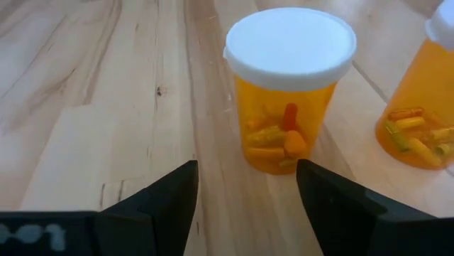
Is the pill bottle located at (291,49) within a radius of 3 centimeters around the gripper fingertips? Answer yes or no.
no

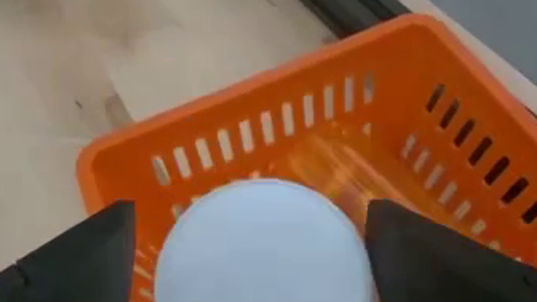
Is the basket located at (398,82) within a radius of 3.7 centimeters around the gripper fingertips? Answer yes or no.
no

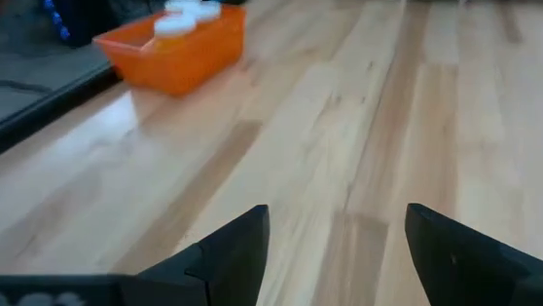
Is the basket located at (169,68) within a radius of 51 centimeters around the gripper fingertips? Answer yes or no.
yes

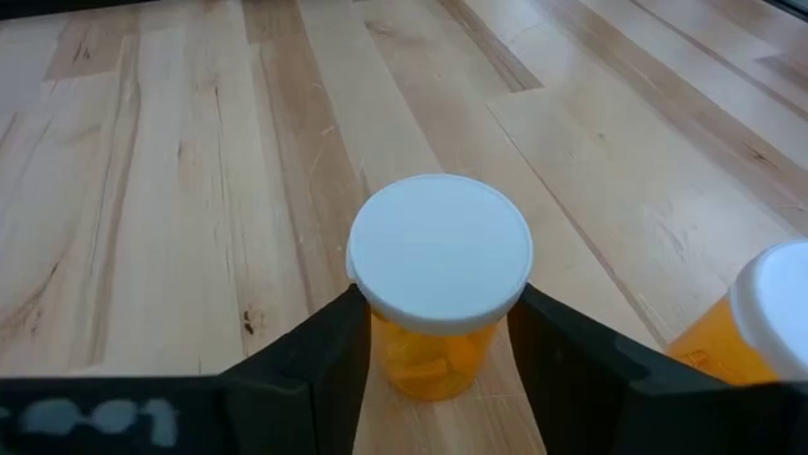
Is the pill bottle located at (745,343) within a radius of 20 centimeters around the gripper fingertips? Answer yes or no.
yes

